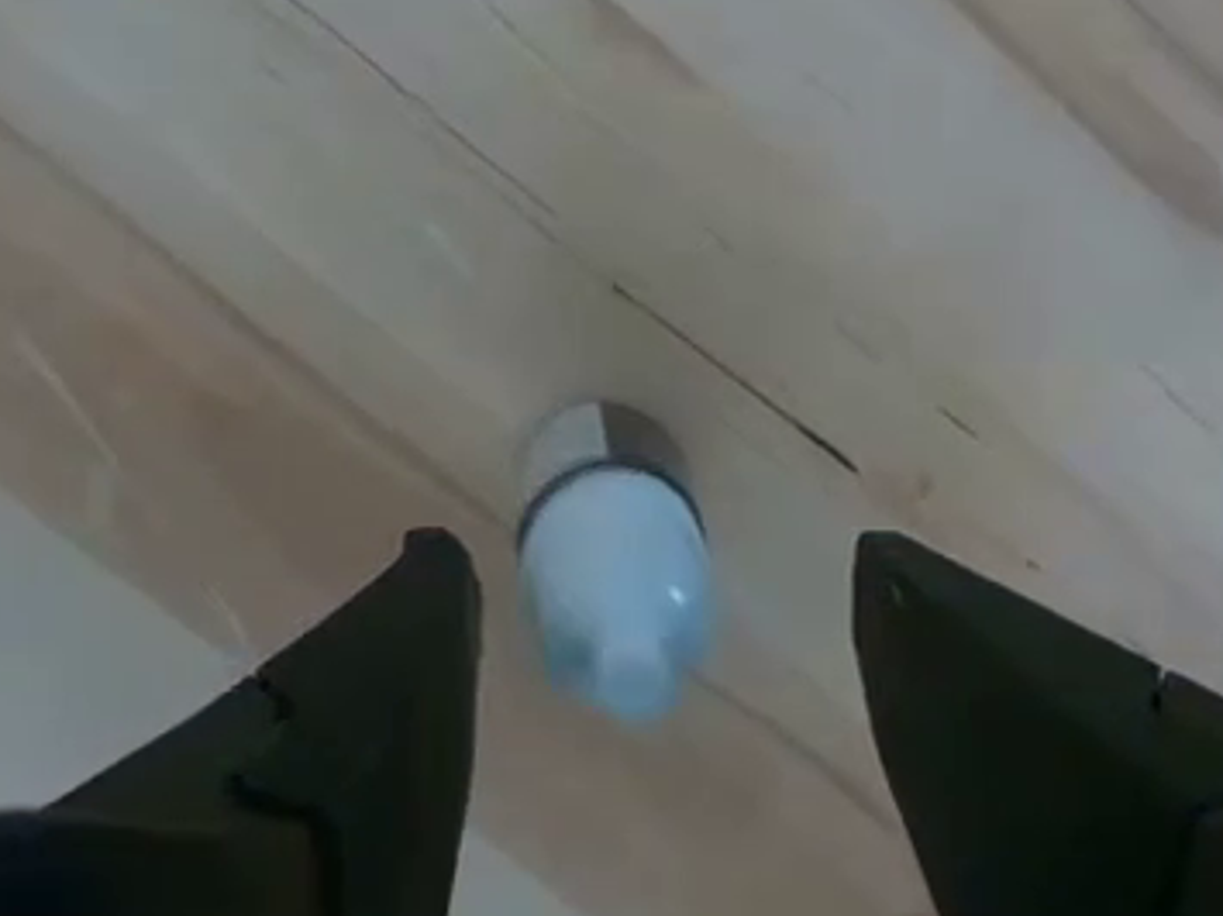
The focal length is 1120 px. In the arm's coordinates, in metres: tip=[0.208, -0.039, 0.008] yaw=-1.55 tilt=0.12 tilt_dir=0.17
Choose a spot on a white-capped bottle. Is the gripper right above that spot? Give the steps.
White-capped bottle: pixel (604, 545)
Spot straight below the gripper: (668, 571)
Offset right in the image ≈ -0.006 m
Offset up in the image ≈ 0.005 m
Image right, in the arm's axes = (cos(yaw), sin(yaw)) = (cos(-1.55), sin(-1.55)) = (0.021, -1.000)
Image up, in the arm's axes = (-sin(yaw), cos(yaw)) = (1.000, 0.021)
Move = offset right · image right + offset up · image up = -0.006 · (0.021, -1.000) + 0.005 · (1.000, 0.021) = (0.005, 0.006) m
Target = tip + move = (0.208, -0.039) + (0.005, 0.006) = (0.213, -0.033) m
Length of the move = √(0.005² + 0.006²) = 0.008 m
Lined up (within 0.02 m)? 0.008 < 0.02, so yes
